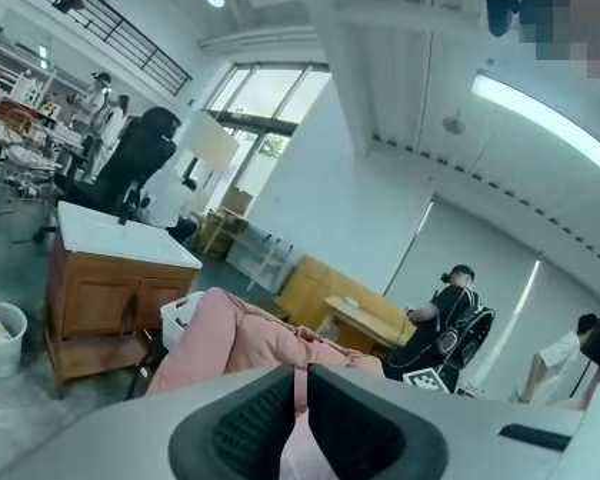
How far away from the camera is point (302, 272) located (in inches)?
121.67

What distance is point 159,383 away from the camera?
1.182 ft

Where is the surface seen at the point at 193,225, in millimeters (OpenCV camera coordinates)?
(-1297, -198, 2503)

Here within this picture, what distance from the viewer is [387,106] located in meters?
2.34

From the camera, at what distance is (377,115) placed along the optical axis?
8.507ft

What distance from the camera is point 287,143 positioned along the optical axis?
12.755 ft

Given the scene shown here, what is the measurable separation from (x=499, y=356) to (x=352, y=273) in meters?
2.54

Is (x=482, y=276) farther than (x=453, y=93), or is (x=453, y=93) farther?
(x=482, y=276)

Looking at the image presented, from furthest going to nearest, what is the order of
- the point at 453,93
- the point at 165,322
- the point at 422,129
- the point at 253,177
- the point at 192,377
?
the point at 253,177 > the point at 422,129 > the point at 453,93 > the point at 165,322 > the point at 192,377

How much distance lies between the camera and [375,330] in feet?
6.46

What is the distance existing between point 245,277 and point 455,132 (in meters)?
3.15

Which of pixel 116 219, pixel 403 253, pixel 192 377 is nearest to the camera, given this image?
pixel 192 377

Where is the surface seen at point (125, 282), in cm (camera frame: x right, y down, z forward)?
(-70.2, 15.4, 72.1)

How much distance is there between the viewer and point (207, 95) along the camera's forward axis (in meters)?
5.78

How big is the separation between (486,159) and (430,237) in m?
1.29

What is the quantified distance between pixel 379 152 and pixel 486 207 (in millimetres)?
1792

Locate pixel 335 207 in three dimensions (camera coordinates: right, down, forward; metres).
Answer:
(0.532, -0.497, 3.275)

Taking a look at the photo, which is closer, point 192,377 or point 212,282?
point 192,377

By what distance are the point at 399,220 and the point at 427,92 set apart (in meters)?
1.69

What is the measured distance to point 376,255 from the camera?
115.85 inches

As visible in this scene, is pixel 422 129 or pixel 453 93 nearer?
pixel 453 93

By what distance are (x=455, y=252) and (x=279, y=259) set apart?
8.386 ft

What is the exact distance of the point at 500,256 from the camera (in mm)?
2453
